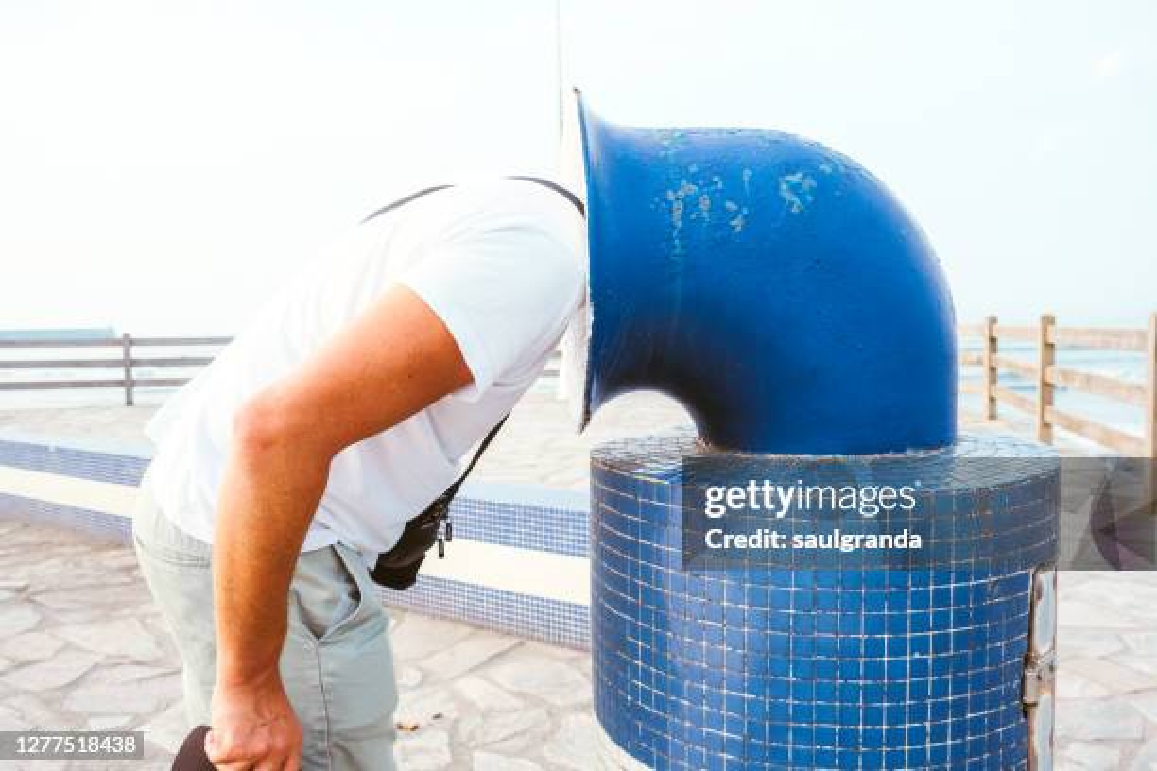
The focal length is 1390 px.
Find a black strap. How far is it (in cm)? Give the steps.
Position in the image: (511, 176)
Edges: (362, 222), (581, 199)
Apparent span = sqrt((581 - 362)**2 + (222 - 199)**2) = 220 px
Actual span ~ 31.7 cm
Distance from the camera = focal length * actual span / apparent span = 1390 * 31.7 / 220 = 200.3 cm
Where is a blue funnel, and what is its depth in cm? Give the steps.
Position in the image: (764, 293)
Edges: (587, 176), (953, 414)
Apparent span = sqrt((953 - 587)**2 + (414 - 176)**2) = 437 px
Actual span ~ 72.2 cm
Distance from the camera = focal length * actual span / apparent span = 1390 * 72.2 / 437 = 229.7 cm
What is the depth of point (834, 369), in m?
2.320
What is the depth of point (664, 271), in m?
2.193
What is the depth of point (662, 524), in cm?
245.4
